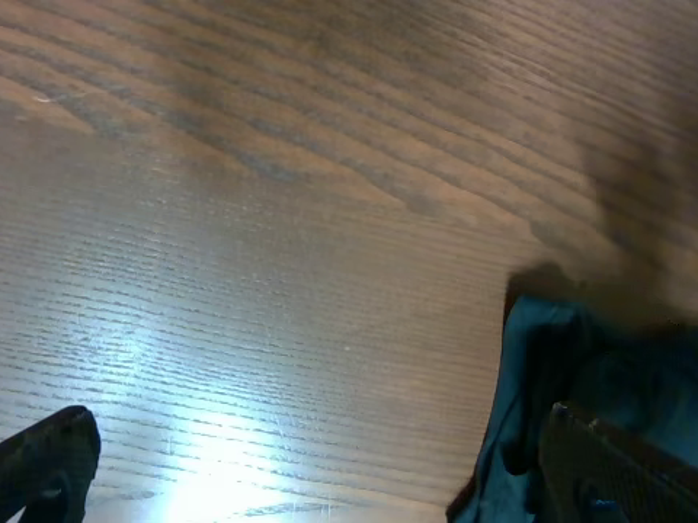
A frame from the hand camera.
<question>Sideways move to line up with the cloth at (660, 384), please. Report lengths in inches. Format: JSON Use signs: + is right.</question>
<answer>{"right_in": 8.0}</answer>
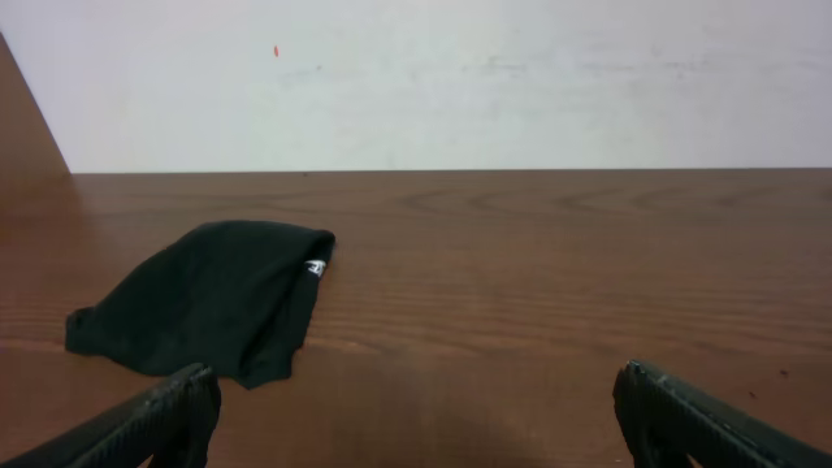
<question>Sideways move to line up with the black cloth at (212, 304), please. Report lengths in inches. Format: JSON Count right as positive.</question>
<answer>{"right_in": -6.3}</answer>
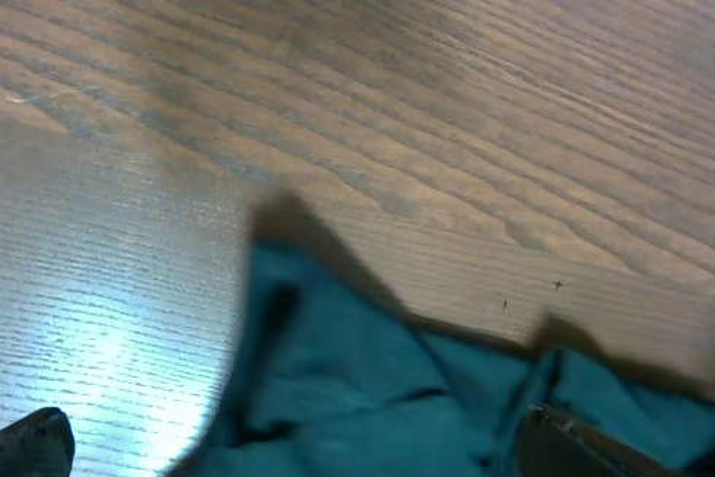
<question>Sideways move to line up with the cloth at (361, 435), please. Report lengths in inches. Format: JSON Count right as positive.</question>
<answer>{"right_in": 1.5}</answer>
